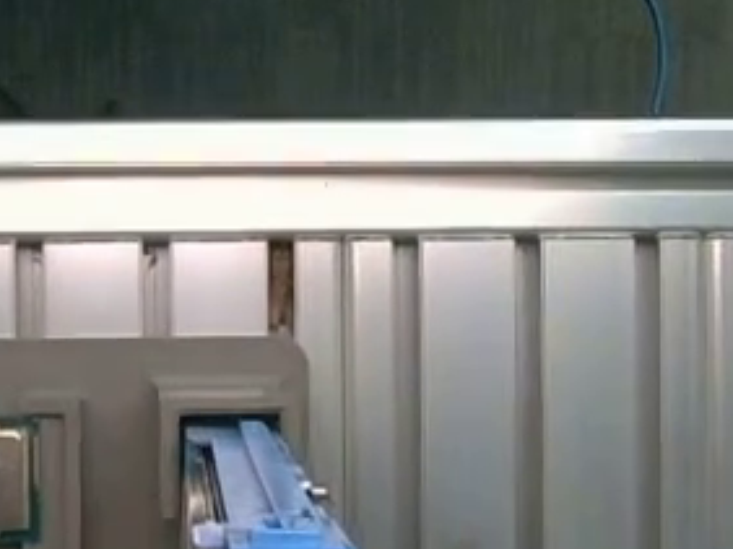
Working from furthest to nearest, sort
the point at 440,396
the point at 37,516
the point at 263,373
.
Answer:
the point at 440,396, the point at 263,373, the point at 37,516

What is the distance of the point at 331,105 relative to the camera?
3.875 feet

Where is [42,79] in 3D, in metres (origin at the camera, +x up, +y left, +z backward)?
(0.218, 0.360, -1.111)

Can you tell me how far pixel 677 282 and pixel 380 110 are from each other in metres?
0.867

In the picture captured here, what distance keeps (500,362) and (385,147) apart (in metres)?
0.078

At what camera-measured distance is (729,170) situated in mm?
357

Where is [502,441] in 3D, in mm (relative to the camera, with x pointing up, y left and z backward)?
(-53, -43, -340)

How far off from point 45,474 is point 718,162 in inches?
9.28

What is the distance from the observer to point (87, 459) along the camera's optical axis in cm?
30.3

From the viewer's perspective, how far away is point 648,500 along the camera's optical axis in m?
0.350

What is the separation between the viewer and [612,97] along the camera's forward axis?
125.6cm

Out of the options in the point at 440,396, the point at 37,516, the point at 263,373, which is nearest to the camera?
the point at 37,516

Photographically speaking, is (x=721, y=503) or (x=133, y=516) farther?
(x=721, y=503)

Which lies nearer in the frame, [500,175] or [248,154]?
[248,154]

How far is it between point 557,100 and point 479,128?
3.062 ft

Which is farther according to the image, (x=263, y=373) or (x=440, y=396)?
(x=440, y=396)

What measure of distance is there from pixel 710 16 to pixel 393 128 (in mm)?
1056

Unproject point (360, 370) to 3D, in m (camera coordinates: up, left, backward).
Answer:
(-0.031, 0.003, -0.331)

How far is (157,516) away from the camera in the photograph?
0.307m

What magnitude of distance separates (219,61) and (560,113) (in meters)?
0.400

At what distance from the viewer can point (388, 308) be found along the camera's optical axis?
1.092ft

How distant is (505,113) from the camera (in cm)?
122.8

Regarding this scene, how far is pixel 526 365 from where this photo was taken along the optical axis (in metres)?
0.343
